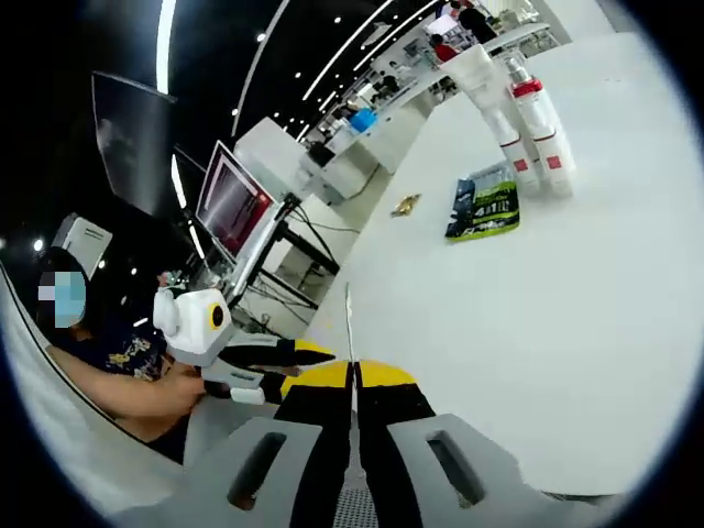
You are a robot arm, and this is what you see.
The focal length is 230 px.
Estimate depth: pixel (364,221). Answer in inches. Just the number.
112.8

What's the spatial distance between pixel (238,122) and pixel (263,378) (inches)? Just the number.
192.0

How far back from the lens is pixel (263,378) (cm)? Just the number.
19.1

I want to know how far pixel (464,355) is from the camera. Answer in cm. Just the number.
18.8

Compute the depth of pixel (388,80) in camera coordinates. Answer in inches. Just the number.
167.9

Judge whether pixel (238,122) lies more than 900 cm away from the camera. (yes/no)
no

